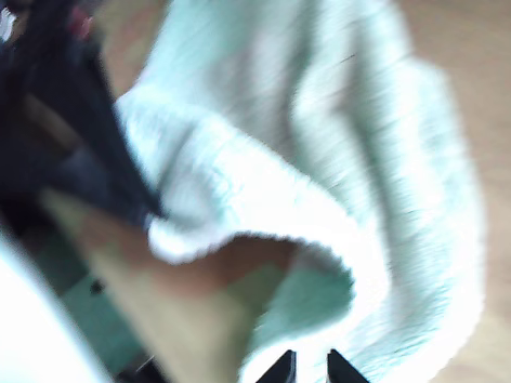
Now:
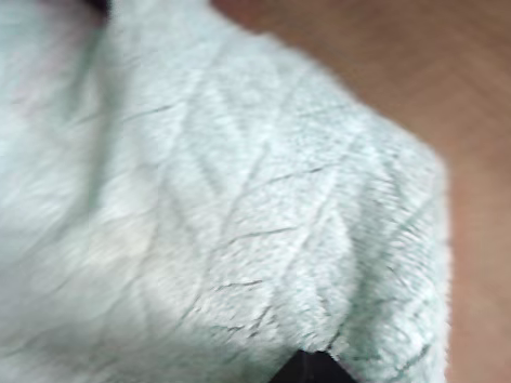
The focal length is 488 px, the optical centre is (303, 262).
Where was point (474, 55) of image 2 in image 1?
out of view
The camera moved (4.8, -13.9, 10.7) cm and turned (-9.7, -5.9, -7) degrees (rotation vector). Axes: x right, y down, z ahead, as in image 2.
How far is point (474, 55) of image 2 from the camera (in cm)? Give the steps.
In image 1: out of view, so can't triangulate
Depth ≈ 14.6 cm
